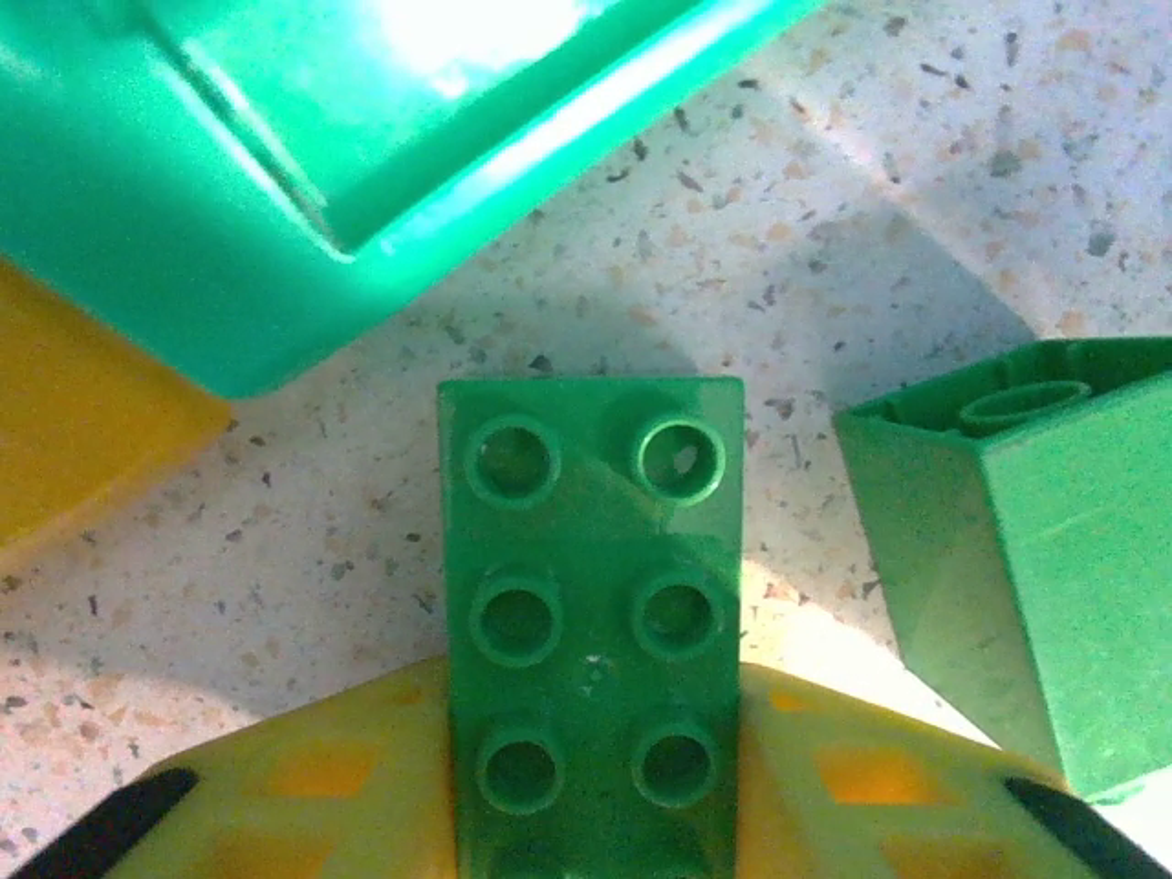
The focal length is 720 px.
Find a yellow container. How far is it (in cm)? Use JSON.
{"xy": [99, 420], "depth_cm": 5.2}
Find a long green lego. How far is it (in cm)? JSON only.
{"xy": [592, 489], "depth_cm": 7.3}
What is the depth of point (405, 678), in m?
0.083
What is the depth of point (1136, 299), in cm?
9.6
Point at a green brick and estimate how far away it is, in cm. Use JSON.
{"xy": [1011, 477], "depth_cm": 6.5}
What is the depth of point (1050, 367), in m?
0.089
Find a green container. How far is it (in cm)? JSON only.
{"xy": [242, 178], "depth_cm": 4.5}
